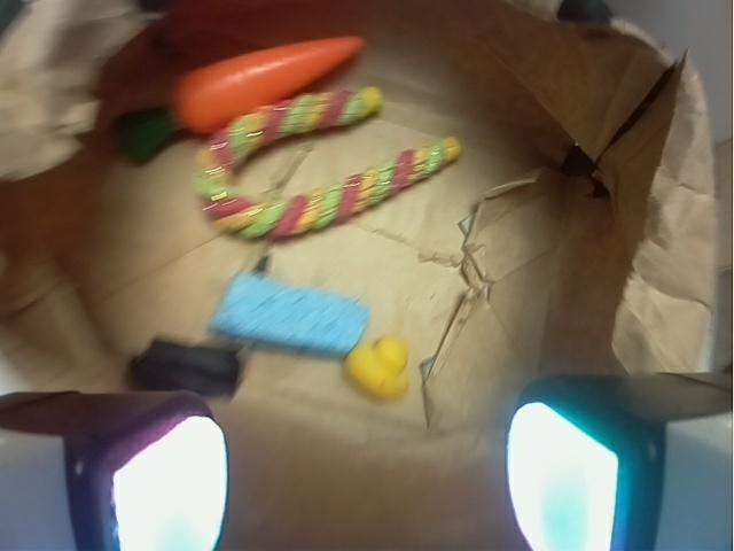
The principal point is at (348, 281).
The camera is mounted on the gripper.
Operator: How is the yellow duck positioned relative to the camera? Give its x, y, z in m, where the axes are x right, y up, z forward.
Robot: (0.013, -0.040, 0.178)
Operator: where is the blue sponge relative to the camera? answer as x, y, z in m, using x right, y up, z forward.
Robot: (-0.037, -0.014, 0.172)
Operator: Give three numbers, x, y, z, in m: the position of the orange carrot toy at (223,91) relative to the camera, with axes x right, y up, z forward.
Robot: (-0.060, 0.091, 0.177)
